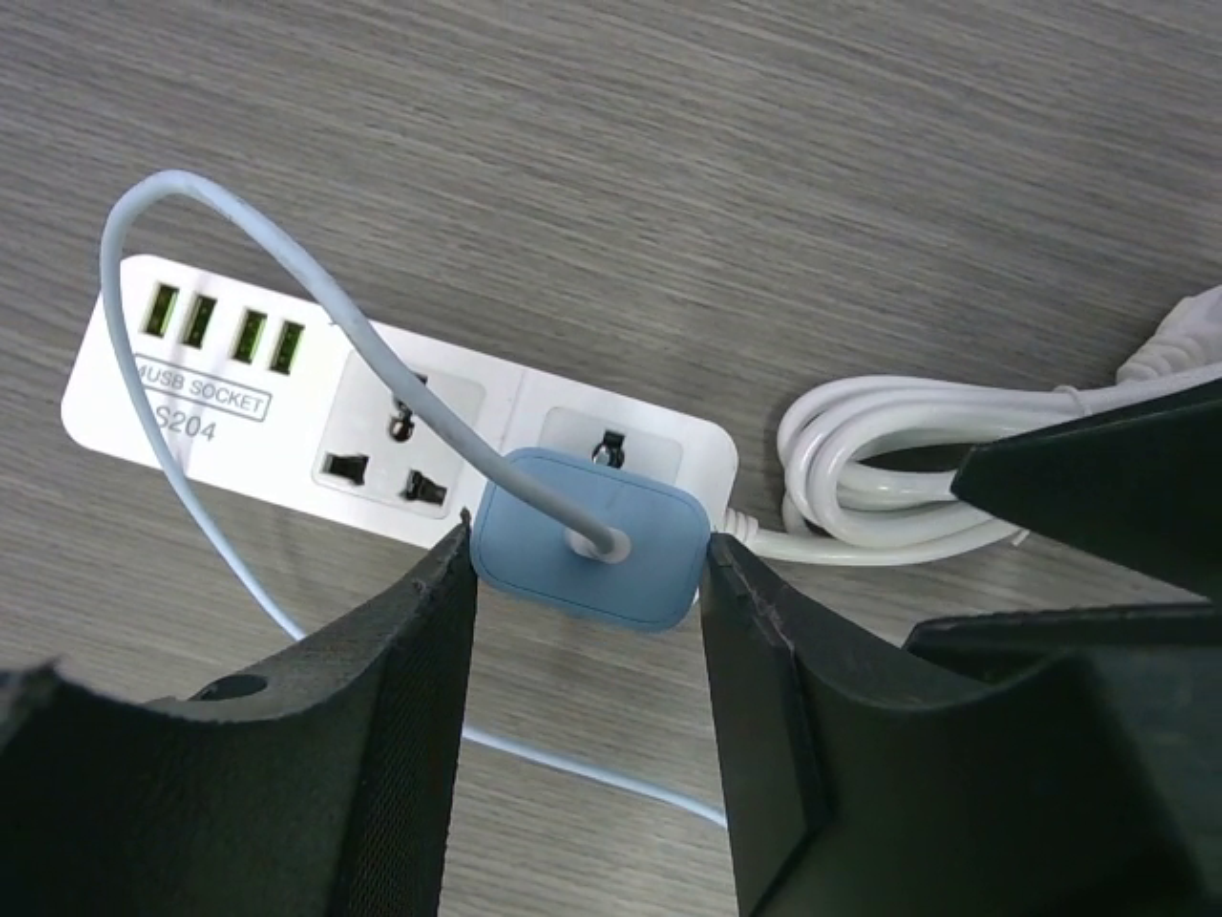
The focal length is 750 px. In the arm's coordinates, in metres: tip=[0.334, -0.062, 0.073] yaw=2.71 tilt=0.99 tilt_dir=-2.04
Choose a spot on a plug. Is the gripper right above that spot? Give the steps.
Plug: pixel (642, 587)
Spot straight below the gripper: (595, 554)
Error right in the image ≈ 0.007 m
Error up in the image ≈ -0.007 m
Image right, in the arm's axes = (cos(yaw), sin(yaw)) = (cos(2.71), sin(2.71)) = (-0.908, 0.418)
Image up, in the arm's axes = (-sin(yaw), cos(yaw)) = (-0.418, -0.908)
Move = error right × image right + error up × image up = 0.007 × (-0.908, 0.418) + (-0.007) × (-0.418, -0.908) = (-0.003, 0.009) m
Goal = tip + move = (0.334, -0.062) + (-0.003, 0.009) = (0.331, -0.053) m
Distance to move = √((-0.003)² + 0.009²) = 0.009 m
Lined up (within 0.02 m)? 0.009 < 0.02, so yes
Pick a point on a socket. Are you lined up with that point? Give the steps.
Socket: pixel (273, 415)
Spot straight below the gripper: (595, 554)
Error right in the image ≈ -0.085 m
Error up in the image ≈ 0.036 m
Image right, in the arm's axes = (cos(yaw), sin(yaw)) = (cos(2.71), sin(2.71)) = (-0.908, 0.418)
Image up, in the arm's axes = (-sin(yaw), cos(yaw)) = (-0.418, -0.908)
Move = error right × image right + error up × image up = -0.085 × (-0.908, 0.418) + 0.036 × (-0.418, -0.908) = (0.062, -0.068) m
Goal = tip + move = (0.334, -0.062) + (0.062, -0.068) = (0.396, -0.130) m
Distance to move = √(0.062² + (-0.068)²) = 0.092 m
Lined up (within 0.02 m)? 0.092 ≥ 0.02, so no
